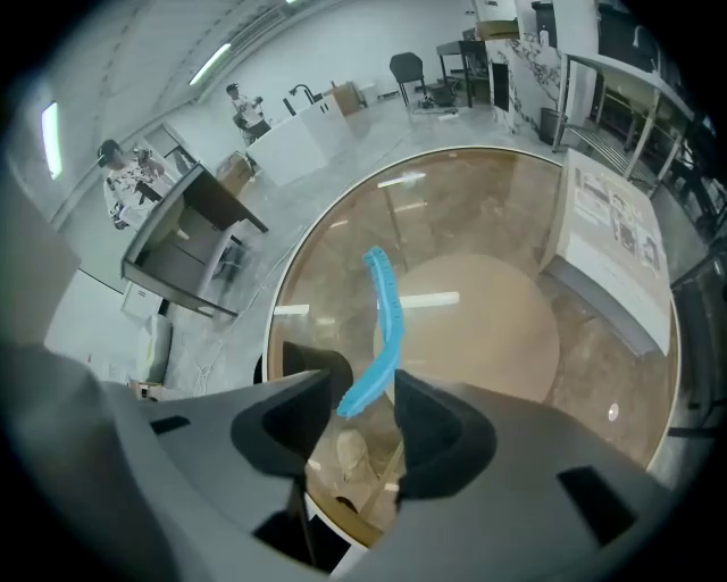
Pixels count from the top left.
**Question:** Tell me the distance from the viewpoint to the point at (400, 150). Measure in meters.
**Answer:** 1.12

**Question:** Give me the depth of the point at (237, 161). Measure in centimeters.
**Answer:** 235

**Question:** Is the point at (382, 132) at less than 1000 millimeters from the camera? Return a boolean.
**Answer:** false

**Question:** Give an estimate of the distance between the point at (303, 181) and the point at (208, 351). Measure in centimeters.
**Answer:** 165

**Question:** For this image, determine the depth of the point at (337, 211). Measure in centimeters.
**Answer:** 28

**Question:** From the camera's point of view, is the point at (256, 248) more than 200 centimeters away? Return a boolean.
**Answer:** false

